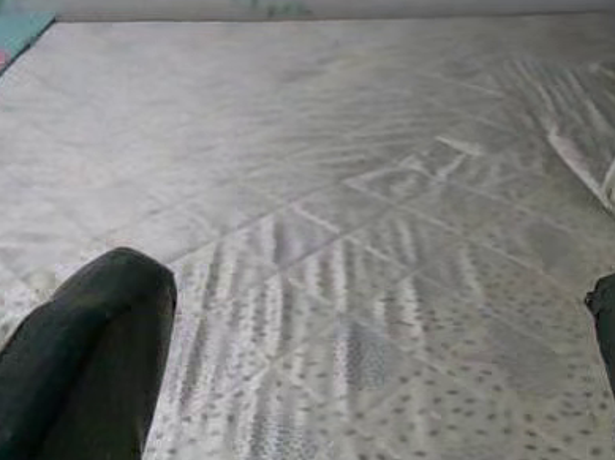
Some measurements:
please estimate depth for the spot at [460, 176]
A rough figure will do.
85 centimetres
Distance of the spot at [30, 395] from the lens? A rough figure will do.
6 centimetres
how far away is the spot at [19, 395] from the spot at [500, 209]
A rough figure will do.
76 centimetres
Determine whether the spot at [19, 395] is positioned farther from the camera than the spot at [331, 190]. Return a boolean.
False
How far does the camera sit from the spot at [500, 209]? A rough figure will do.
78 centimetres
